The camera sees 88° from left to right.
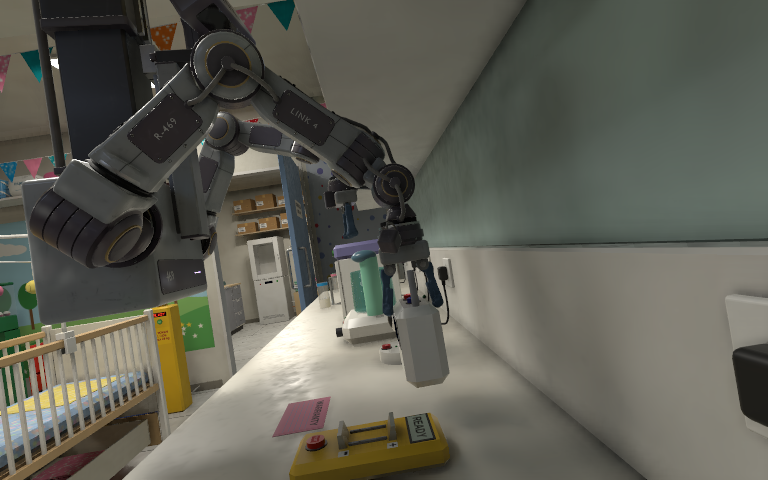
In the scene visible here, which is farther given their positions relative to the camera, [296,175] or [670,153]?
[296,175]

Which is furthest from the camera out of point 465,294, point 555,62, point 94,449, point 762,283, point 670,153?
point 94,449

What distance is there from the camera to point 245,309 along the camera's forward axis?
8058 millimetres

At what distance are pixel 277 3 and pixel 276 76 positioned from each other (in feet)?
5.67

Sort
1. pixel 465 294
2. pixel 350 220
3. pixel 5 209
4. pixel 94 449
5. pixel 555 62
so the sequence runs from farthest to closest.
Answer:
pixel 5 209, pixel 94 449, pixel 465 294, pixel 350 220, pixel 555 62

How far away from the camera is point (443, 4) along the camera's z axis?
0.49 m

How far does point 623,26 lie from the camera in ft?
1.14

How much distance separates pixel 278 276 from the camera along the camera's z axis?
24.769 feet

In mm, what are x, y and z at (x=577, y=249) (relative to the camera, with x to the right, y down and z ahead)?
(210, 10, 433)

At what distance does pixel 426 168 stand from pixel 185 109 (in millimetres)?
1040

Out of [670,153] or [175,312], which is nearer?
[670,153]

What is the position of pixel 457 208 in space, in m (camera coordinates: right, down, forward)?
(0.197, -0.084, 1.068)

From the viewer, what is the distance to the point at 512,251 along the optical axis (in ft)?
2.05

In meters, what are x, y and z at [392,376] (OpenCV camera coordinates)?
(0.017, 0.267, 0.783)

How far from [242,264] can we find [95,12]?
25.696ft

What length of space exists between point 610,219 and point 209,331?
4.09 meters

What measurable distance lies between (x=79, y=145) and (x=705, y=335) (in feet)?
2.79

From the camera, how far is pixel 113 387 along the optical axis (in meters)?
2.21

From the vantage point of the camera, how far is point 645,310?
33.4 centimetres

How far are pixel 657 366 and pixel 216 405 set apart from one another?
740 mm

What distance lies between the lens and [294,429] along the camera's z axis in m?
0.60

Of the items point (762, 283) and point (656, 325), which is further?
point (656, 325)

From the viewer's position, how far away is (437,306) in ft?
1.95
